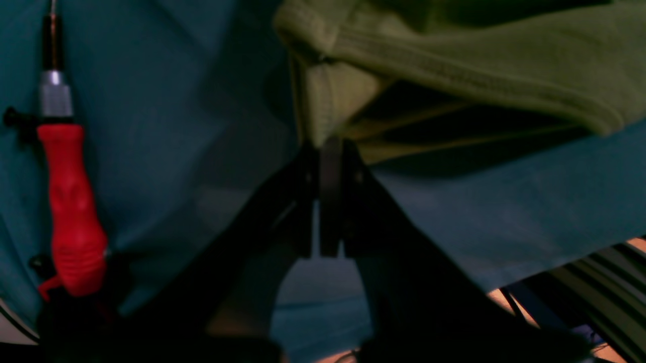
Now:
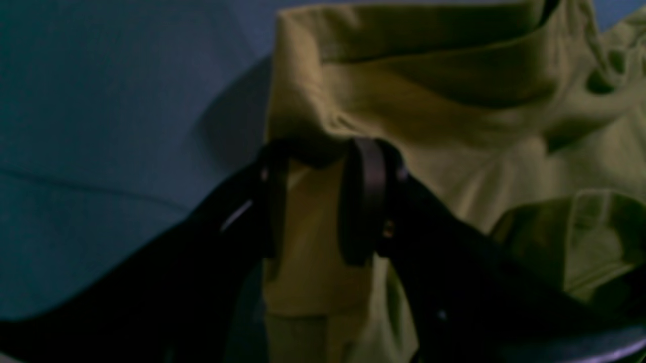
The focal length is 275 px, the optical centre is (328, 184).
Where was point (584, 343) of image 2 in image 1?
on the gripper
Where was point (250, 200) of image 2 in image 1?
on the gripper
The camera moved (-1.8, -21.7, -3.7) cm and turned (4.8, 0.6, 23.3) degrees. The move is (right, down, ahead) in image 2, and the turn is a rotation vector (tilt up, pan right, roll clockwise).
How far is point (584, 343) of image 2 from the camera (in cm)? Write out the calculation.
Same point in image 1: it moves with the camera, so can't triangulate
Depth ≈ 4.2 cm
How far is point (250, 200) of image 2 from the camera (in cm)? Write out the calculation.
Same point in image 1: it moves with the camera, so can't triangulate
Depth ≈ 8.1 cm
